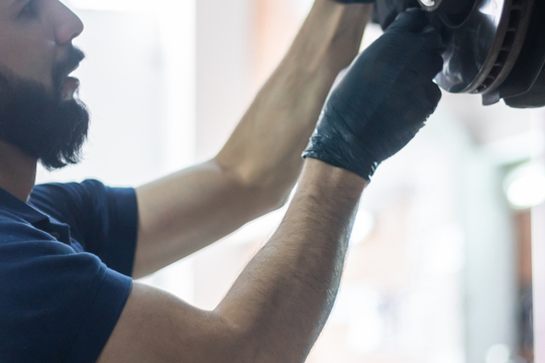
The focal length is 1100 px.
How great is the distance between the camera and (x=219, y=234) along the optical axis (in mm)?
1695

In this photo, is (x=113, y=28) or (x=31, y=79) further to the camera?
(x=113, y=28)

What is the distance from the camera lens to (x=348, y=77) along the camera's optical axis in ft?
4.01

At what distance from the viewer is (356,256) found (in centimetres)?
872

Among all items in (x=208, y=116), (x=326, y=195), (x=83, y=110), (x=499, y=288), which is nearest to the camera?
(x=326, y=195)

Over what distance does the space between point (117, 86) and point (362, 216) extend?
2.49 m

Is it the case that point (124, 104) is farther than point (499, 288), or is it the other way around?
point (124, 104)

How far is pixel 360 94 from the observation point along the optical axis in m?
1.19

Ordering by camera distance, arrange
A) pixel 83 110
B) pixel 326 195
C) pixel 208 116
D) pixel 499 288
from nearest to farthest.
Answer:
pixel 326 195
pixel 83 110
pixel 499 288
pixel 208 116

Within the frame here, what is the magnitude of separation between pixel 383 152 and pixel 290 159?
0.45 metres

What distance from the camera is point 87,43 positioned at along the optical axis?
8600 millimetres

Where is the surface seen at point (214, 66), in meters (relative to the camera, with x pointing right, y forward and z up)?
(-0.44, 8.50, 0.89)

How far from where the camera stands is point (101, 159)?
27.8 feet

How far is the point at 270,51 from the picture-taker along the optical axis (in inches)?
327

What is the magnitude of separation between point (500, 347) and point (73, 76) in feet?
18.6

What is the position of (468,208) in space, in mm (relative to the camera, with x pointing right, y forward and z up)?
(1249, 6925, -171)

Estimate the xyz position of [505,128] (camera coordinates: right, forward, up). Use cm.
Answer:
(140, 651, 32)

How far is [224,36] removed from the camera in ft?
28.1

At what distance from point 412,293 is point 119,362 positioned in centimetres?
662

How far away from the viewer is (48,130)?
1397mm

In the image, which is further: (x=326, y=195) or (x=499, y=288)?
(x=499, y=288)

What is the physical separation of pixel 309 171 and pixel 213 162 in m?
0.50

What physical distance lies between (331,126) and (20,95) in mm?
399
